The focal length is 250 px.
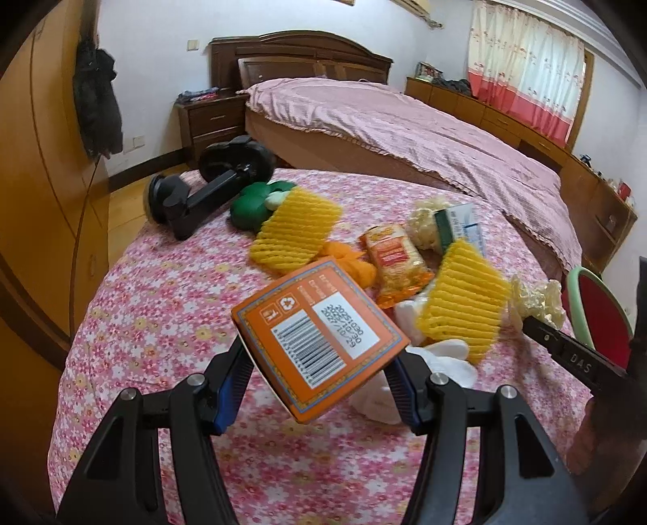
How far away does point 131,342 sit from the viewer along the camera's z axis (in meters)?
0.153

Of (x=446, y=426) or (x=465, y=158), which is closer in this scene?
(x=446, y=426)

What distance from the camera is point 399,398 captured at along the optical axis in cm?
7.9

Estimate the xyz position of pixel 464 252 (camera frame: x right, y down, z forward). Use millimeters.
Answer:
(112, -12, 172)

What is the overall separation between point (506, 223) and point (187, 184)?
0.486 meters

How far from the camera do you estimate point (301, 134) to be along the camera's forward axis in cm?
111.0

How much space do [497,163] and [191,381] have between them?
4.161ft

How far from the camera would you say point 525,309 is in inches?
6.80

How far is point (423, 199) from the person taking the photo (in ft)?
1.160

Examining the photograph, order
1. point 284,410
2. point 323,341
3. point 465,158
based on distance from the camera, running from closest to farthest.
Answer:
point 323,341 → point 284,410 → point 465,158

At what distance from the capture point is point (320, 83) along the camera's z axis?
152.6 cm

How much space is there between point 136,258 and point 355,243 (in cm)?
23.8

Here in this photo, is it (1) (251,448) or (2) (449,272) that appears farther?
(2) (449,272)

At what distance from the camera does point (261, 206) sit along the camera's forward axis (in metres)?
0.249

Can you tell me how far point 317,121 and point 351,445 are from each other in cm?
120.5

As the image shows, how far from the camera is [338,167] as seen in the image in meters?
1.038

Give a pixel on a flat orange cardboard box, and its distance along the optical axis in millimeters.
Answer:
[318, 337], 81 millimeters

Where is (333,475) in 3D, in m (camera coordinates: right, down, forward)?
(0.008, 0.127, 0.112)
